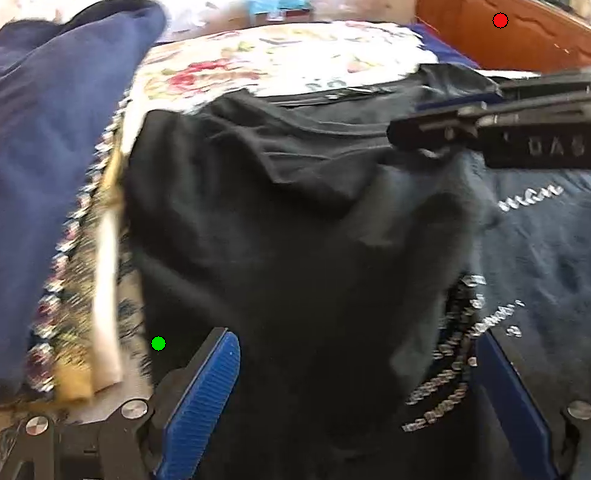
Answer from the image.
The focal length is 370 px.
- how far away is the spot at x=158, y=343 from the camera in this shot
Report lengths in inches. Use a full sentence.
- The range from the camera to the spot at x=158, y=343 is 5.9 in.
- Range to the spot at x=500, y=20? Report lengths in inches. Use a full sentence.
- The distance between the lens and the spot at x=500, y=20 is 49.6 in.
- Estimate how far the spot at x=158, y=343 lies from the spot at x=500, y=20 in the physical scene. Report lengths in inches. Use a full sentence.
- Taking depth into account, the spot at x=500, y=20 and the spot at x=158, y=343 are 69.4 in apart.
